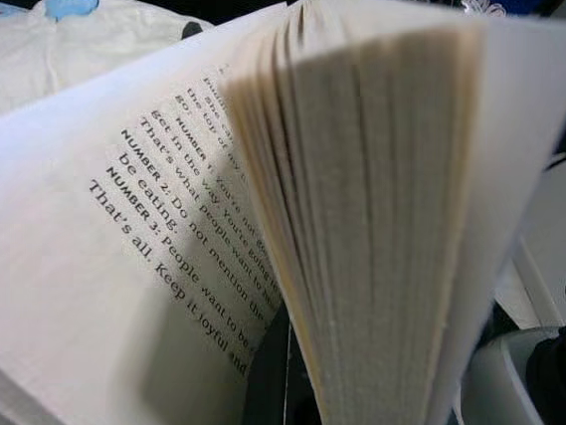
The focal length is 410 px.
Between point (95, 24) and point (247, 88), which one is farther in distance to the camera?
point (95, 24)

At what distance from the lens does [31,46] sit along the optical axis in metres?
0.470

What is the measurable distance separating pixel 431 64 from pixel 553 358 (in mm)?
284

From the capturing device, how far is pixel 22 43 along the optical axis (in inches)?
18.57

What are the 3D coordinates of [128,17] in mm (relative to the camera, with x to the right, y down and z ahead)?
(-205, -260, 547)

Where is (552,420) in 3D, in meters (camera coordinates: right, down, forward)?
(0.162, 0.125, 0.241)

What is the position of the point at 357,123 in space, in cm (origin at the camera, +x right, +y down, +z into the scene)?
(0.8, -0.9, 4.1)

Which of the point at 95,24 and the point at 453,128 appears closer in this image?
the point at 453,128

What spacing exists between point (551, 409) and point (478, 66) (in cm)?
28.1

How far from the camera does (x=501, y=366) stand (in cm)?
27.0

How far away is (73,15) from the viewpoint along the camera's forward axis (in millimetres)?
532

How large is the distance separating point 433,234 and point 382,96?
1.5 cm

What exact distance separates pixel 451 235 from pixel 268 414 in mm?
41

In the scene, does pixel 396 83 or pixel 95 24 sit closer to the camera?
pixel 396 83

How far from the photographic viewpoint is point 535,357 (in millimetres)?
268

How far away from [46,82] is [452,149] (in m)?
0.507

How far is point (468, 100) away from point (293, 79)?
0.057 feet

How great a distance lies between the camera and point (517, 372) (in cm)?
26.8

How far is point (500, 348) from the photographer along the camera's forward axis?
0.275 meters

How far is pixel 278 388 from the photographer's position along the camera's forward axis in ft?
0.212

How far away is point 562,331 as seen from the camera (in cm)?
26.2
